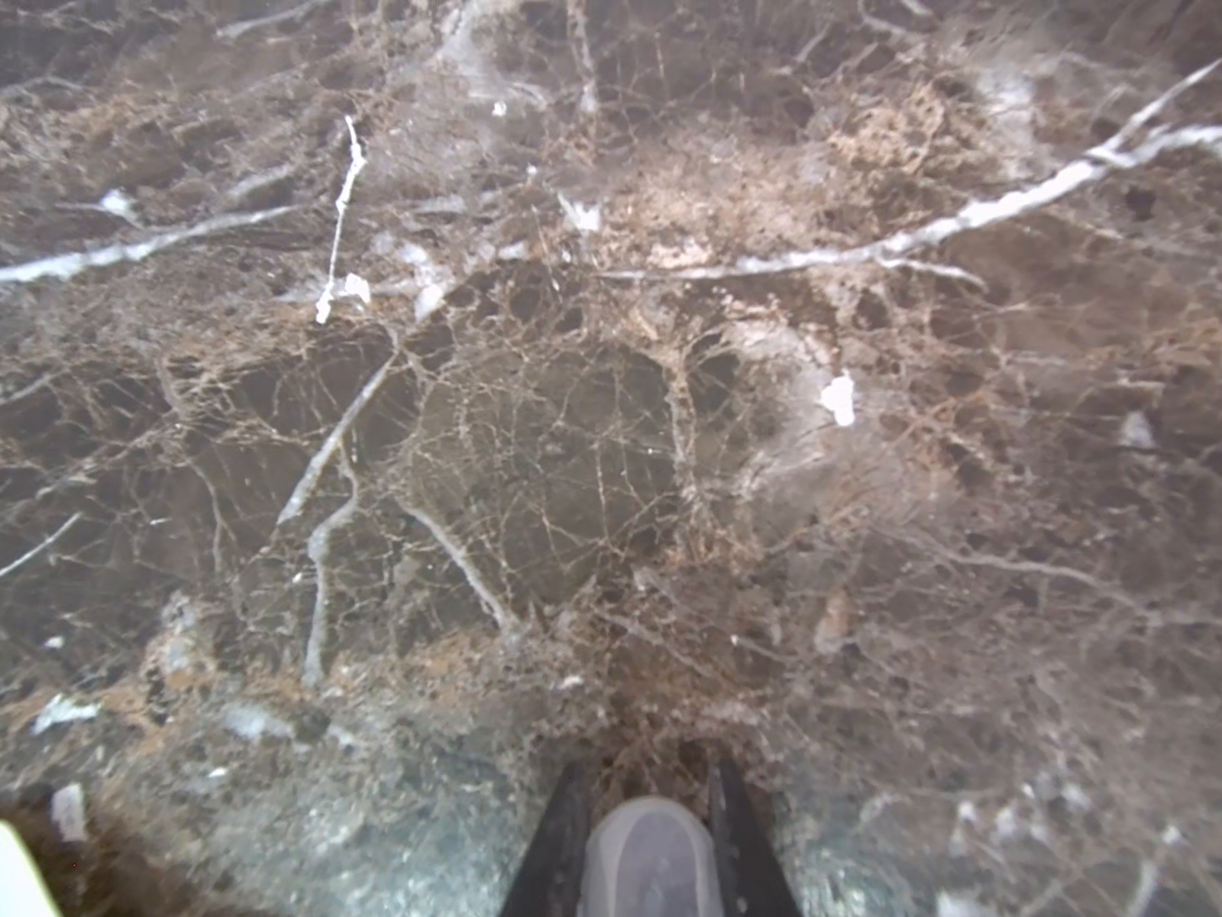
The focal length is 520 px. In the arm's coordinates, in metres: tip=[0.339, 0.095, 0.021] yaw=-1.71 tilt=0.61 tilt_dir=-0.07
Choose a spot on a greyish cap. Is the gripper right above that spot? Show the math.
Greyish cap: pixel (648, 858)
Going straight down, the gripper lands at: (640, 723)
Gap right in the image: about 0.002 m
Gap up in the image: about -0.022 m
Image right, in the arm's axes = (cos(yaw), sin(yaw)) = (cos(-1.71), sin(-1.71)) = (-0.139, -0.990)
Image up, in the arm's axes = (-sin(yaw), cos(yaw)) = (0.990, -0.139)
Move = gap right * image right + gap up * image up = 0.002 * (-0.139, -0.990) + (-0.022) * (0.990, -0.139) = (-0.022, 0.001) m
Target = tip + move = (0.339, 0.095) + (-0.022, 0.001) = (0.317, 0.096) m
Length of the move = sqrt((-0.022)^2 + 0.001^2) = 0.022 m
Lined up (within 0.02 m)? 0.022 >= 0.02, so no
